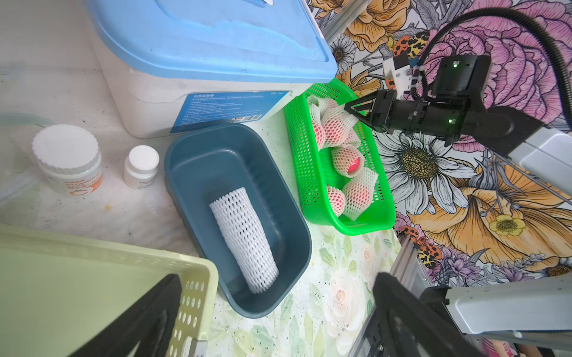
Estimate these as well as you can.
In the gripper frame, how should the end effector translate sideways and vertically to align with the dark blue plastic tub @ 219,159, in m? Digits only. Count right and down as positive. (-0.107, 0.052)
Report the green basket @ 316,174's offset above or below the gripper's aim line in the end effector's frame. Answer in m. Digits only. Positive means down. 0.083
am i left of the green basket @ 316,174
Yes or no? yes
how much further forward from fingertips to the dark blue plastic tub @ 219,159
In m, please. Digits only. 0.264
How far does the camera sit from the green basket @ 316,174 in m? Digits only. 0.373
